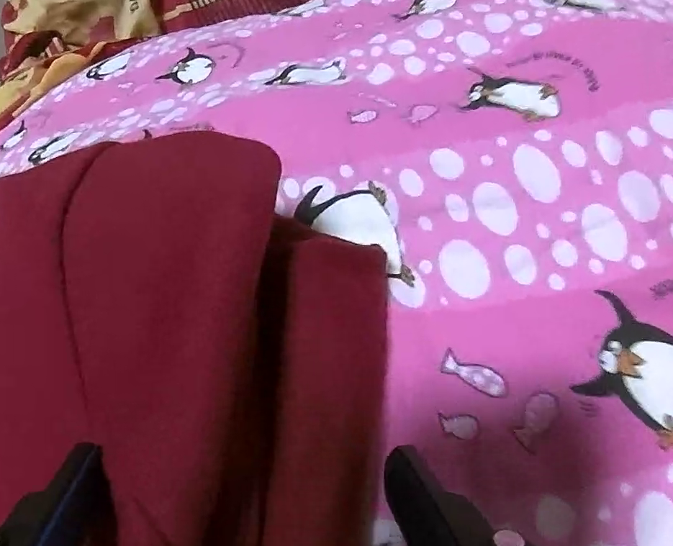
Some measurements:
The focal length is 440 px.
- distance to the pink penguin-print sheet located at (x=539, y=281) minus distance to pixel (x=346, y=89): -2.6 in.
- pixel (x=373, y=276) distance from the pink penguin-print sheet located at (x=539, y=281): 2.5 in.
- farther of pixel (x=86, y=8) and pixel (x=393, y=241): Pixel (x=86, y=8).
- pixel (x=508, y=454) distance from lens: 5.0 in.
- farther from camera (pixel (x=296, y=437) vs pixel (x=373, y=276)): Pixel (x=373, y=276).
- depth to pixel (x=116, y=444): 3.7 in.
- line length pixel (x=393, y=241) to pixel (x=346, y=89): 3.8 in.
